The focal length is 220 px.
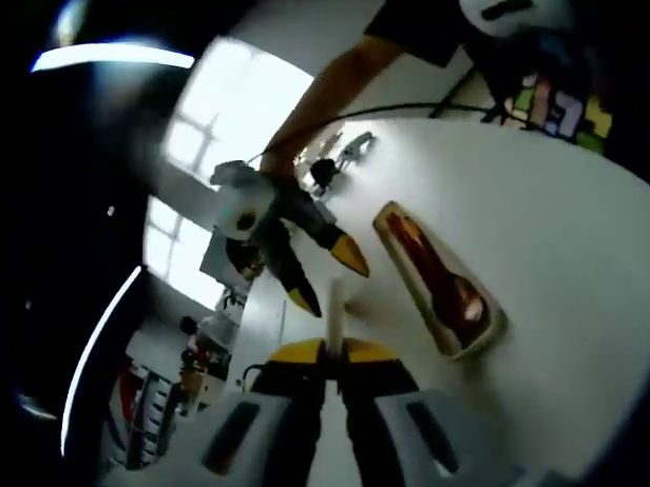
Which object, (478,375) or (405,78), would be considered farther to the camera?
(405,78)

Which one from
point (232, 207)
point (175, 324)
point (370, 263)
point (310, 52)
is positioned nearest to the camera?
point (232, 207)

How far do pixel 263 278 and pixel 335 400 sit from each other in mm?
969

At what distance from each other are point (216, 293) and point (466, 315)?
4.089 m

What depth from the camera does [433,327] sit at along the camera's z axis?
0.531ft

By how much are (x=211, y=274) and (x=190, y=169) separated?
147.0cm

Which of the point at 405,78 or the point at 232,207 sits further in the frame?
the point at 405,78

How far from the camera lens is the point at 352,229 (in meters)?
0.438

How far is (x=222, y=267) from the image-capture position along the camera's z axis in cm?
274.4

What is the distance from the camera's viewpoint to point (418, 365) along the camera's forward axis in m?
0.158

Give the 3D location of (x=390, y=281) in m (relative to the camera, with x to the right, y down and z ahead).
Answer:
(0.079, 0.046, 0.254)

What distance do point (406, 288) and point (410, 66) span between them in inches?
104.36

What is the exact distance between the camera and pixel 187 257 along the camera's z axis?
3.139 meters

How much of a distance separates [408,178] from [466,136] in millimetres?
124

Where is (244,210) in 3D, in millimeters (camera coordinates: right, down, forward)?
(-83, -34, 213)

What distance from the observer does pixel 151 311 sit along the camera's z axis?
3838 mm

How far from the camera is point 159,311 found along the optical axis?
3835mm

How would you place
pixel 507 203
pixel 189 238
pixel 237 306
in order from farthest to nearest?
pixel 237 306, pixel 189 238, pixel 507 203

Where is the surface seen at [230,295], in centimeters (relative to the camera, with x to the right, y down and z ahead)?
(-152.2, 83.7, 325.2)

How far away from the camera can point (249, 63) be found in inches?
68.07

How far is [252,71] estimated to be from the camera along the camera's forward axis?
5.866 ft

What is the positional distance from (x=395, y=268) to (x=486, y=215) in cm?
12.8

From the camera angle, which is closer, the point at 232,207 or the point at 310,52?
the point at 232,207
